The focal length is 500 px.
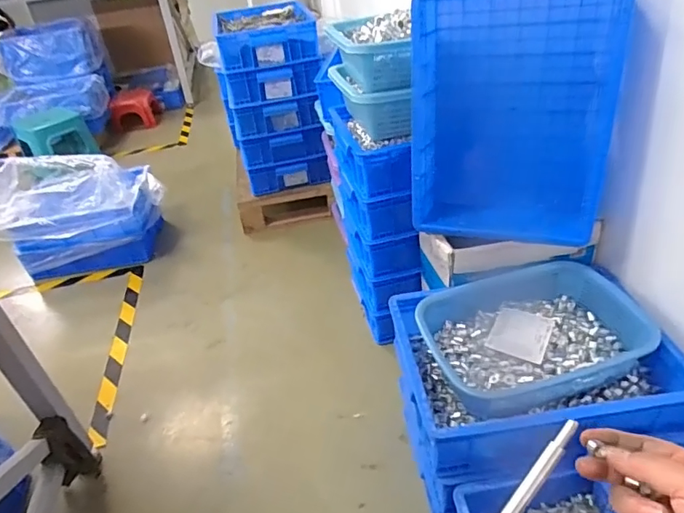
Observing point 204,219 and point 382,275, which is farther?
point 204,219

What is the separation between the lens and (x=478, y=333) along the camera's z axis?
2.844 ft

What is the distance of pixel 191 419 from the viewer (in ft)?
3.763

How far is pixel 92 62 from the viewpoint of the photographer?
249.5cm

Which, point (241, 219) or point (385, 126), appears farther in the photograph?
point (241, 219)

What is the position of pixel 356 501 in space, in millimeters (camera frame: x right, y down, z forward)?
(27, 468, 947)

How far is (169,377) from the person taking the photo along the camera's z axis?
1257 mm

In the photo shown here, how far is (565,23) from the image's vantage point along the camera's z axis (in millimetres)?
804

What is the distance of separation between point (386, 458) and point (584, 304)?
496 mm

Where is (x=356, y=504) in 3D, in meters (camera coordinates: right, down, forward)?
(0.028, 0.472, 0.940)

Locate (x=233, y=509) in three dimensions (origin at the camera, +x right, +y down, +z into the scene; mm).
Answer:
(-203, 473, 923)

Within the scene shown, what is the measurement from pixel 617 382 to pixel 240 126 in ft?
4.148

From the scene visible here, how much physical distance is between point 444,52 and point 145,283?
114.5 cm

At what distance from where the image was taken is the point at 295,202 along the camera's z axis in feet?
5.726

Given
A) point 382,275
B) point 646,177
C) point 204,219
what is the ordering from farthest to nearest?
point 204,219, point 382,275, point 646,177

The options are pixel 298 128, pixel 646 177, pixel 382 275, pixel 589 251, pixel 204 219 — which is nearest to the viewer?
pixel 646 177

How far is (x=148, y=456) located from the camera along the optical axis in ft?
3.502

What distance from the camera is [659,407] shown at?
0.729 metres

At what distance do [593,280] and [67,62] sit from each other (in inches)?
100.96

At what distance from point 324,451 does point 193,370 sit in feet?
1.427

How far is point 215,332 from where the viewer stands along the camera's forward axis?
4.630ft

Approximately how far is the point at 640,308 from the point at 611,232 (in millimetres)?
166

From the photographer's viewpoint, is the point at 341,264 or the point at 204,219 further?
the point at 204,219
